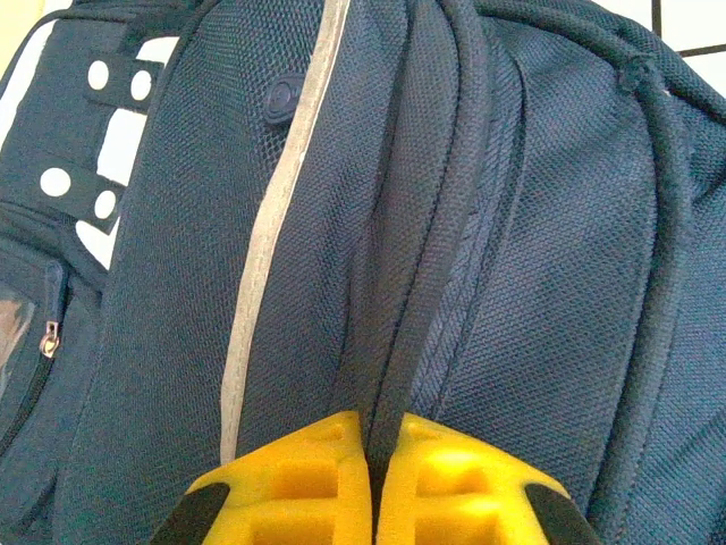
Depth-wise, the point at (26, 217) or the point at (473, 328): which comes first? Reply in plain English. Of the point at (26, 217) and the point at (473, 328), the one in front from the camera's view is the point at (473, 328).
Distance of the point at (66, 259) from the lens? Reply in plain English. The estimated depth of the point at (66, 259) from the camera is 8.7 inches.
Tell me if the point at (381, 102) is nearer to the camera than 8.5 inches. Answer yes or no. yes
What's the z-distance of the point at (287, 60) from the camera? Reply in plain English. The z-distance from the camera to the point at (287, 60) is 4.7 inches.
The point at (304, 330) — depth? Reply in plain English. The z-distance from the camera to the point at (304, 330) is 4.4 inches.
